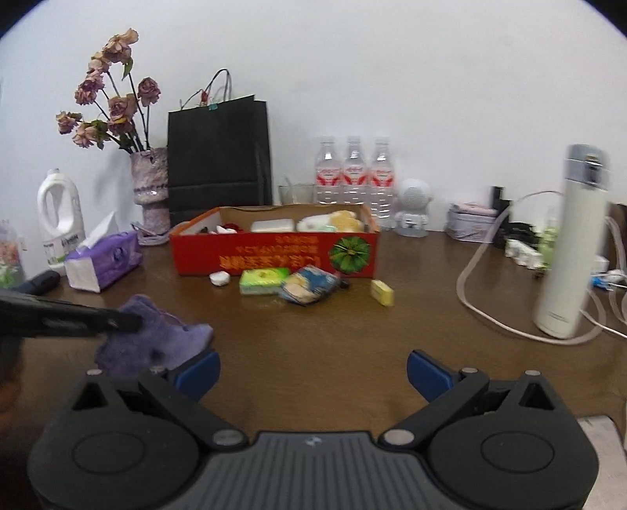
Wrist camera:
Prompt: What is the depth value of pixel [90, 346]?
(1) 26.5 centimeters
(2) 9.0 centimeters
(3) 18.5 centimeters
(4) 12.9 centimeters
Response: 1

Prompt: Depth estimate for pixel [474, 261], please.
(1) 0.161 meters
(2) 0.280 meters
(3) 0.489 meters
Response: 3

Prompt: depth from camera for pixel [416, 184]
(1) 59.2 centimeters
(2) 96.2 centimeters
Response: 1

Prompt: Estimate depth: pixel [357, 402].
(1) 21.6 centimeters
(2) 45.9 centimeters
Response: 1

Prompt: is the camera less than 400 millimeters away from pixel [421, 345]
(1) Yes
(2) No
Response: 1

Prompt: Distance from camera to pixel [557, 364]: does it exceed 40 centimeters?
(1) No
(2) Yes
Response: 1

